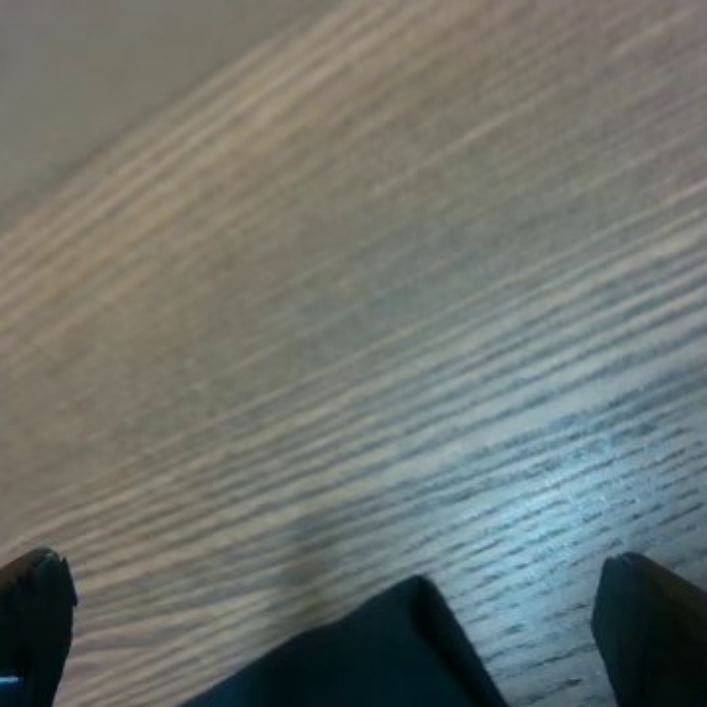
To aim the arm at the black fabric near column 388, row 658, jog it 1 centimetre right and 5 centimetres down.
